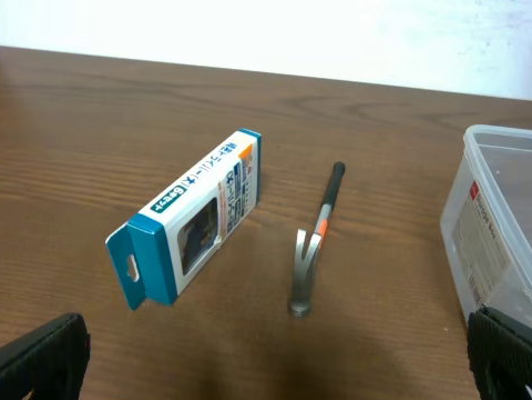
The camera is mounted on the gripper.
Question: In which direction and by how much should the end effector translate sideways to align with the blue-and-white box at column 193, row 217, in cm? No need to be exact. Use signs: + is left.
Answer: +6

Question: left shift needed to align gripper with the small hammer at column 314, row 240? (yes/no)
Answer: no

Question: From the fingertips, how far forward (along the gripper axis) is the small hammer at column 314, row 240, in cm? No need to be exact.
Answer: 13

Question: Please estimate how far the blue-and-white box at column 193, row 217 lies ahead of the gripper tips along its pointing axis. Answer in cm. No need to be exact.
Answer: 14

